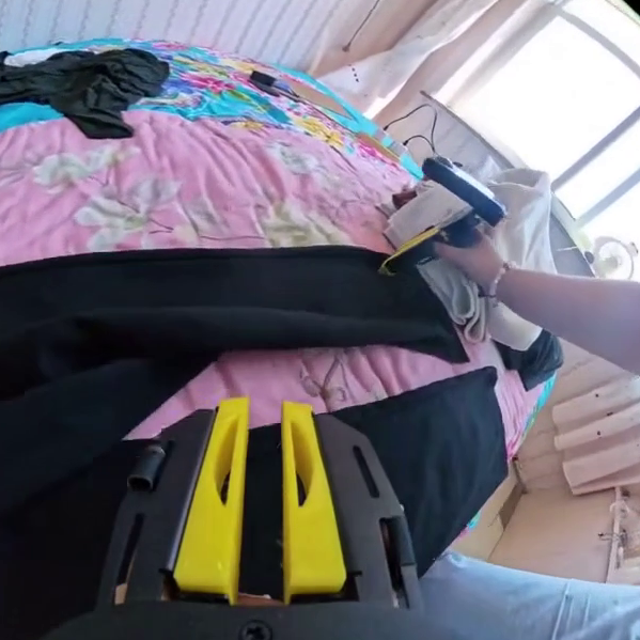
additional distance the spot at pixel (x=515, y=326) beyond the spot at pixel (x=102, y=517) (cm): 40
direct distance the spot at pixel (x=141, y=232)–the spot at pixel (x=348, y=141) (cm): 98
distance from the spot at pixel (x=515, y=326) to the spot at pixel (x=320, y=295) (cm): 40
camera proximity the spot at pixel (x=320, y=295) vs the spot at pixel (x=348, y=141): spot at pixel (x=320, y=295)
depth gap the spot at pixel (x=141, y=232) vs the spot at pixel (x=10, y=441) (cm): 21
